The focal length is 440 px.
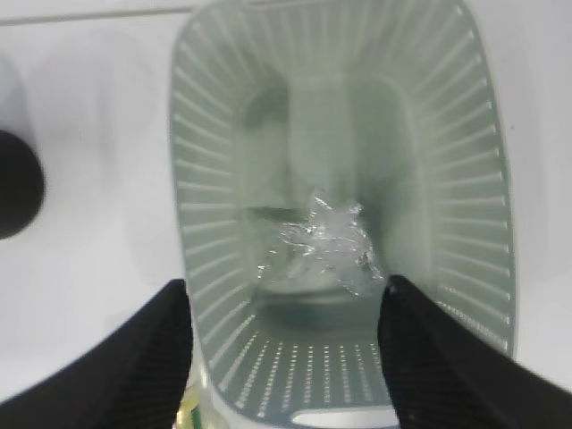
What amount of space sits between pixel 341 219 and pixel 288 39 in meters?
0.123

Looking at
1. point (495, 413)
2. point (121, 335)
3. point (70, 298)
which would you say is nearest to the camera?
point (495, 413)

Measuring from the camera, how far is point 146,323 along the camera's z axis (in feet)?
0.302

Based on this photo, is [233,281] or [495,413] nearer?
[495,413]

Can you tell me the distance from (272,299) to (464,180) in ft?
0.498

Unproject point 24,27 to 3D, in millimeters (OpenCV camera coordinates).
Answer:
(-190, -123, 319)

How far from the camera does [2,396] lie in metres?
0.323

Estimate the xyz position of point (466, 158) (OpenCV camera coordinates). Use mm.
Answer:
(118, -26, 291)

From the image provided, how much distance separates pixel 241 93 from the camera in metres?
0.299

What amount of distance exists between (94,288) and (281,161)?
0.532 ft

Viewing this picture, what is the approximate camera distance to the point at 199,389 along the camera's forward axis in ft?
1.003

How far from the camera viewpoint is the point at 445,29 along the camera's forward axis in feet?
0.915

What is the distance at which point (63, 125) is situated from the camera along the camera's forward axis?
0.316 meters

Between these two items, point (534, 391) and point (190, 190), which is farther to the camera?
point (190, 190)

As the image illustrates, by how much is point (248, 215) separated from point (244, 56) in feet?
0.347

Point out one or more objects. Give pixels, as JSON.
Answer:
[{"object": "crumpled clear plastic sheet", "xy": [326, 241]}]

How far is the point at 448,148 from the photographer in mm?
293

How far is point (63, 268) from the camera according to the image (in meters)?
0.318
